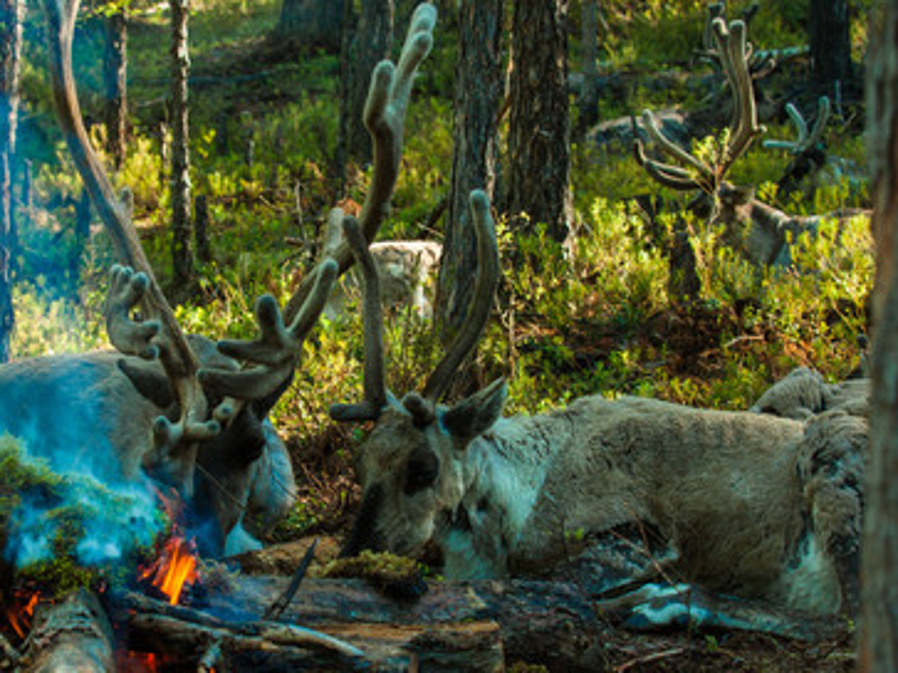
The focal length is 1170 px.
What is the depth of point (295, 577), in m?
4.227
